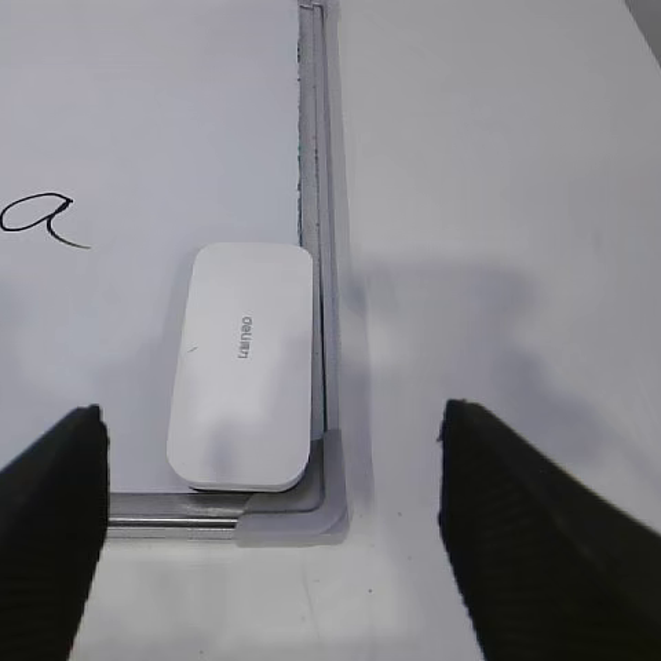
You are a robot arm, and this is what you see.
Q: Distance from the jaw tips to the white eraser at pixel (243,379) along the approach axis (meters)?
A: 0.158 m
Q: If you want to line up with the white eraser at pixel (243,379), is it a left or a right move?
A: left
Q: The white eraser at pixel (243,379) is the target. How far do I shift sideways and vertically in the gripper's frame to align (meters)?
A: left by 0.010 m, down by 0.079 m
